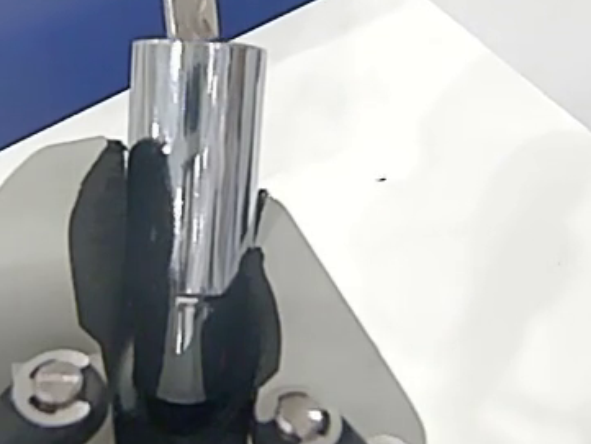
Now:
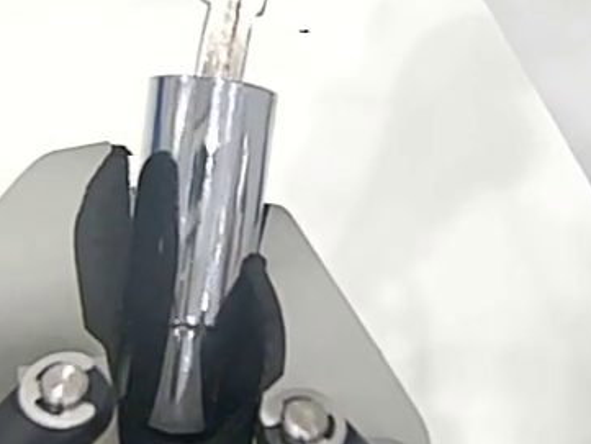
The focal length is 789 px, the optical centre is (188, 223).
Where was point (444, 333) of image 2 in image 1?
out of view
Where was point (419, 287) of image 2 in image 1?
[562, 399]
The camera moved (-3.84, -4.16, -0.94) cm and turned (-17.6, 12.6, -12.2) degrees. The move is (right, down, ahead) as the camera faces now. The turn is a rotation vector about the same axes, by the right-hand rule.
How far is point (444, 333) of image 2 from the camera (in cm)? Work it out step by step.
Match in image 1: out of view, so can't triangulate
Depth by eye ~ 38.1 cm
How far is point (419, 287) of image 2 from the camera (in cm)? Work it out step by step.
Match in image 1: (562, 399)
Lens distortion: small
With the camera's turn undone = (562, 399) rotated by (17.6, -12.6, 12.2) degrees = (343, 201)
Shift in y = 201 - 287 = -86 px
Pixels from centre = 201 - 223 = -22 px
Depth = (focal length * move down - pixels from centre * move ahead) / shift = (789 * (-4.16) - (-22) * (-0.94)) / (-86) = (-3282.24 - 20.68) / (-86) = -3302.92 / (-86) = 38.4 cm
